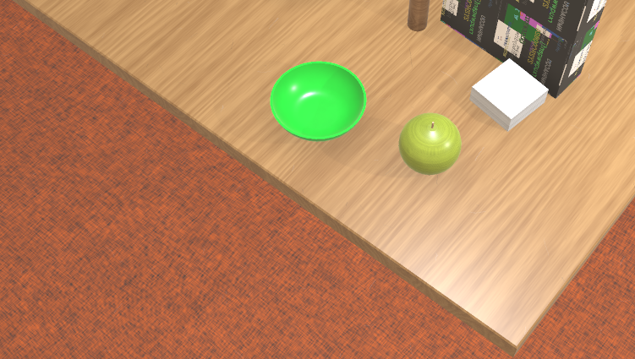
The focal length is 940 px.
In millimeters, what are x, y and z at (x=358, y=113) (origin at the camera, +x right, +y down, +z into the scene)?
(51, -83, 1185)

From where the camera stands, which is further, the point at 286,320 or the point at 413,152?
the point at 286,320

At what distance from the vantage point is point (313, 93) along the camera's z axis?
1224 millimetres

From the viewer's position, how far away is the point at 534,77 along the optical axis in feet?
4.00

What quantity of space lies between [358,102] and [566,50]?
26.3 cm

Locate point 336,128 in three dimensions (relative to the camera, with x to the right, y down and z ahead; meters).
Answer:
(0.024, -0.065, 1.194)

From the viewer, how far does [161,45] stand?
1.28 m

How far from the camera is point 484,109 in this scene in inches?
47.33

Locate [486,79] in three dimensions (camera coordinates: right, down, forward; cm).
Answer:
(21.6, -12.7, 119.9)

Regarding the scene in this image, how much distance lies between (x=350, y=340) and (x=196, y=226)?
0.41m

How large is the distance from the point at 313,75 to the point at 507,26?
255mm

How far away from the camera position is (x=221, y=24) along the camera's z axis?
4.245 ft

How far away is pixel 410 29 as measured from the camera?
128.2cm

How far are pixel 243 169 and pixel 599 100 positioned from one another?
3.231 feet

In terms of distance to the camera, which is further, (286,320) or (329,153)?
(286,320)

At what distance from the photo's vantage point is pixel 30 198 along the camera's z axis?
201.5cm

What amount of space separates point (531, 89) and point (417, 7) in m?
0.19

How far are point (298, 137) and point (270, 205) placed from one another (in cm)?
84.8

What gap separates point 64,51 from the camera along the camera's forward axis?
87.64 inches

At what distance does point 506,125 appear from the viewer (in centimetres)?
118.5
